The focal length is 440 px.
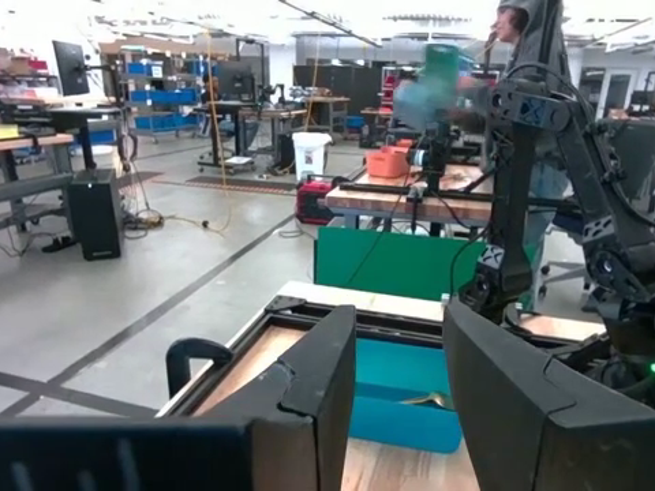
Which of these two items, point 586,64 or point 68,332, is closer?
point 68,332

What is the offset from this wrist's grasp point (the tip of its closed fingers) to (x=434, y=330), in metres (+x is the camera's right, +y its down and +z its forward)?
(0.169, 0.129, 0.649)

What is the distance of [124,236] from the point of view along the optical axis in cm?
400.4

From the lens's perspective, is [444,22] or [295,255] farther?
[444,22]

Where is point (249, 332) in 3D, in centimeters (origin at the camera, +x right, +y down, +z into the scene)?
(-12.9, 14.5, 75.1)

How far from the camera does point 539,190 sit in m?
1.742

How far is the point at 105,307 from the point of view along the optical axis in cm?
280.4

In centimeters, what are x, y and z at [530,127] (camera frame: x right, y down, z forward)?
(27.3, -15.9, 57.4)

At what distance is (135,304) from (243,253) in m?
1.028

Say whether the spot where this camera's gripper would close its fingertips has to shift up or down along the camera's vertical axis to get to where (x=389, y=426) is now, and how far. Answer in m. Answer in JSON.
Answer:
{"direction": "down", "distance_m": 0.192}

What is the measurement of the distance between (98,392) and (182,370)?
1664 millimetres

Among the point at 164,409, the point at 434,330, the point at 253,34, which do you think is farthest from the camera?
the point at 253,34

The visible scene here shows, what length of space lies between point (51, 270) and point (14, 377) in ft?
4.492

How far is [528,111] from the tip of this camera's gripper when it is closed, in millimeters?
536

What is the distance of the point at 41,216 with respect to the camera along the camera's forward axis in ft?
12.515

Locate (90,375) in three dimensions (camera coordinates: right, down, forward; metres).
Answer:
(-1.112, 0.616, 2.163)

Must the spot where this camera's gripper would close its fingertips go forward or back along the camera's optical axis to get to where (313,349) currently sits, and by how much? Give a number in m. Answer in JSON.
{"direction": "back", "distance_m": 0.029}

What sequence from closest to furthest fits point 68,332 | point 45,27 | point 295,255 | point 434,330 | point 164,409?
point 164,409, point 434,330, point 68,332, point 295,255, point 45,27

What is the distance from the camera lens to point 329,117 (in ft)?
18.168

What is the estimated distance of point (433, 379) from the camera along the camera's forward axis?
23.53 inches

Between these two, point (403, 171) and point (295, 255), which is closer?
point (403, 171)

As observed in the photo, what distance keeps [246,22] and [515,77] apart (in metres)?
5.619

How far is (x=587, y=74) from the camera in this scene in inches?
190.49

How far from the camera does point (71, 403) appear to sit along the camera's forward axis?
198.7 centimetres

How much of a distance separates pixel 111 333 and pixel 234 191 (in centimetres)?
324.3

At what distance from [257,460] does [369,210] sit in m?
1.757

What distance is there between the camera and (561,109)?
0.513 meters
